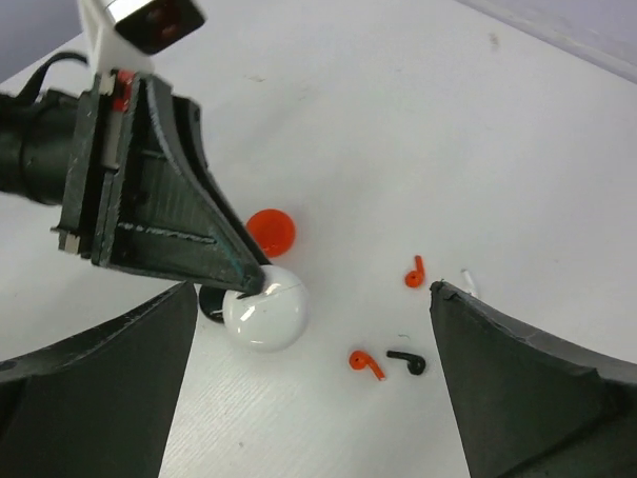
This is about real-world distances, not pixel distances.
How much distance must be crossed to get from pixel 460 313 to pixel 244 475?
27.0 cm

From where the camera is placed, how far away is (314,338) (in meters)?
0.355

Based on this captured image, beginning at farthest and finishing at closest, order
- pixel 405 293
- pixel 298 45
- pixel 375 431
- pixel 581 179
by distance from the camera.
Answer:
pixel 298 45
pixel 581 179
pixel 405 293
pixel 375 431

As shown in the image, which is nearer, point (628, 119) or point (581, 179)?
point (581, 179)

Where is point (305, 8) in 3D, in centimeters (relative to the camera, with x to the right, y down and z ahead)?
(-1.7, -31.3, 55.8)

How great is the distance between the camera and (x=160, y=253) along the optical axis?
21.4cm

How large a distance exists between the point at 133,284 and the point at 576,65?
539 mm

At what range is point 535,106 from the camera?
0.449m

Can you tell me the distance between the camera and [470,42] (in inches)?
19.76

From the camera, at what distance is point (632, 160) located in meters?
0.408

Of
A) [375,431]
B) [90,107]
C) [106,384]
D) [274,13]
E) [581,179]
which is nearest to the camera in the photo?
[106,384]

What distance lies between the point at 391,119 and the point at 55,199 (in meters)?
0.345

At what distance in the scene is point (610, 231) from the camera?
1.234 feet

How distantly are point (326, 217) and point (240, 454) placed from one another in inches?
8.73

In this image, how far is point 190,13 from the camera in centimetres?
22.3

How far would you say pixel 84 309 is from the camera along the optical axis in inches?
15.20

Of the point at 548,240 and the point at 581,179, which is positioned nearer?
the point at 548,240

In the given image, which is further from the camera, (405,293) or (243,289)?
(405,293)

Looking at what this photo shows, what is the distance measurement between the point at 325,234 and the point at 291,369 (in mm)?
130

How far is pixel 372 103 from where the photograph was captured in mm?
471

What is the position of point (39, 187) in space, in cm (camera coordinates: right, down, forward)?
(-14.6, -2.7, 21.3)

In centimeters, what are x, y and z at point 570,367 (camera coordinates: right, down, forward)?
(4.5, 2.3, 7.2)

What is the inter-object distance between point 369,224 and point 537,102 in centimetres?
24.1
